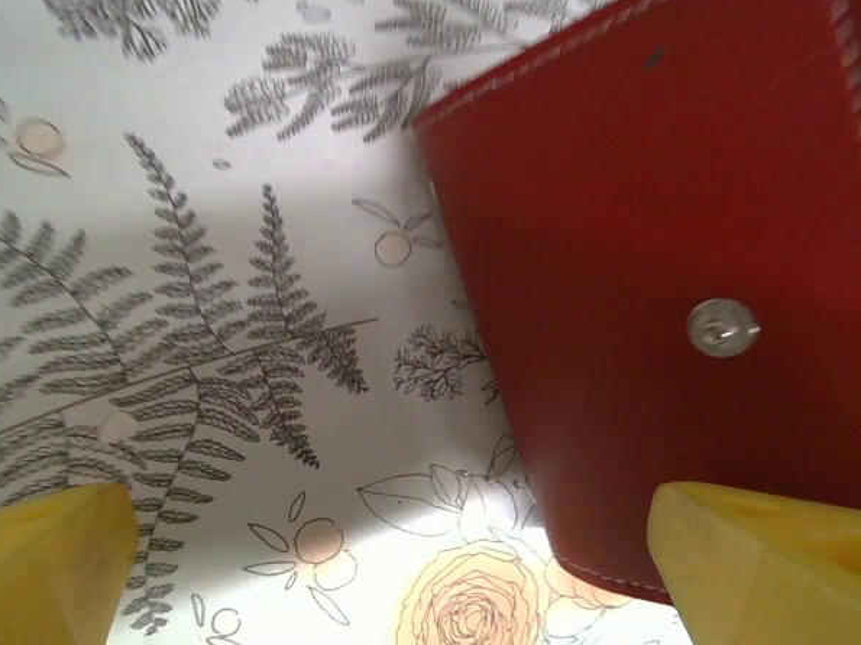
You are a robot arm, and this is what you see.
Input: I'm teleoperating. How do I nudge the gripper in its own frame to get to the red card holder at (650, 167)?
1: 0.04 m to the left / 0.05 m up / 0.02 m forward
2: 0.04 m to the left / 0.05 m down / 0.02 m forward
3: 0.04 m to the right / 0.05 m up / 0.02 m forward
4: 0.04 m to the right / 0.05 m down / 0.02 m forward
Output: 3
